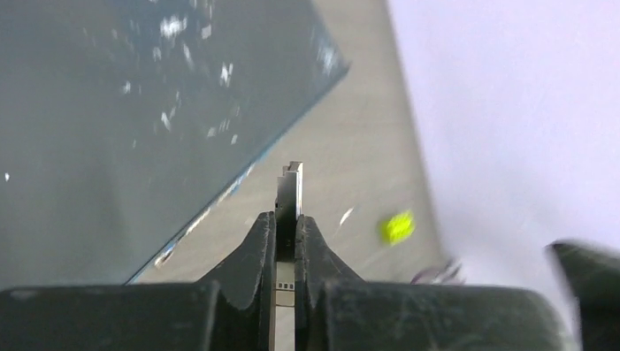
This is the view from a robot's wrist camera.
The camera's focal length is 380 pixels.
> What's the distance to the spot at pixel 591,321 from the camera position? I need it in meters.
0.239 meters
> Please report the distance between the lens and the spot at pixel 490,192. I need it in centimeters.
69.4 centimeters
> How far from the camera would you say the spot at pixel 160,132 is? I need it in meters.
0.284 meters
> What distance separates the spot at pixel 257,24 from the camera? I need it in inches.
15.4 inches
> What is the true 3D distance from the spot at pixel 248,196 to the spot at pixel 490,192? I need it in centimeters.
48.9 centimeters
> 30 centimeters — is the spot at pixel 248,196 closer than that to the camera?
no
